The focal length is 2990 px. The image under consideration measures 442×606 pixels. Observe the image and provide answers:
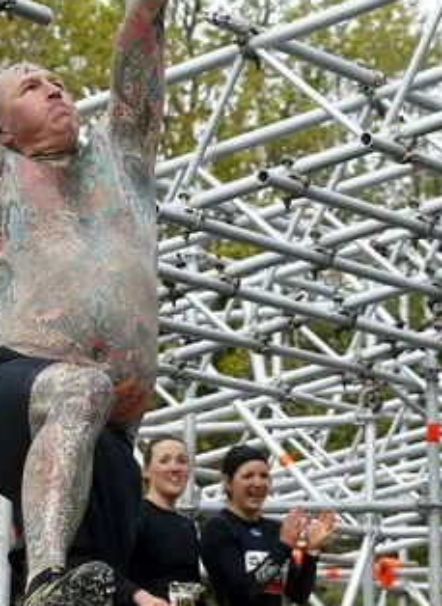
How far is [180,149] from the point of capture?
120ft

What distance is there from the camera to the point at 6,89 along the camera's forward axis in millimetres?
5739

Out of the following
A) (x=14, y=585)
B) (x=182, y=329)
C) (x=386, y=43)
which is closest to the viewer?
(x=14, y=585)

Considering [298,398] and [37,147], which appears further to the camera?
[298,398]

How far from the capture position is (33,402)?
5167 mm

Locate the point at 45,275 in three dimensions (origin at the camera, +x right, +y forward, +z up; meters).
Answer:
(-0.32, 5.48, 0.05)

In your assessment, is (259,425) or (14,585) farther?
(259,425)

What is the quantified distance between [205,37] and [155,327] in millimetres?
34457

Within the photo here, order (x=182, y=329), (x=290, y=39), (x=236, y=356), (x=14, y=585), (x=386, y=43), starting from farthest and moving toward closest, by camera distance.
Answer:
(x=386, y=43) → (x=236, y=356) → (x=182, y=329) → (x=290, y=39) → (x=14, y=585)

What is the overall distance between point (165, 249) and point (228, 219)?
1.76 feet

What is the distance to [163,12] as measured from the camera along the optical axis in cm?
582

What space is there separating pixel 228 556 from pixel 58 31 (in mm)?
27024

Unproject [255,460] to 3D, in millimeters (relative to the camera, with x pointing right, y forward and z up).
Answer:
(128, 11007, -580)

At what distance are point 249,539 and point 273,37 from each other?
6.76 feet

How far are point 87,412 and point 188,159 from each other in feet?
25.8

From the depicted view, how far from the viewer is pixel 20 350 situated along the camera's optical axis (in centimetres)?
542

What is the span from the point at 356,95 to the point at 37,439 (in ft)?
25.5

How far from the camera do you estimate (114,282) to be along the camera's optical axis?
5486 mm

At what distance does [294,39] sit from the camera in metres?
11.8

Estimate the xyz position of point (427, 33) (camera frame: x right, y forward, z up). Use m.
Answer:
(0.78, 11.31, 1.01)

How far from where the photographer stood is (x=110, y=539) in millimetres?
5390

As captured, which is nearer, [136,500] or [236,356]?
[136,500]

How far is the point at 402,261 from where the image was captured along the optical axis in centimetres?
1537
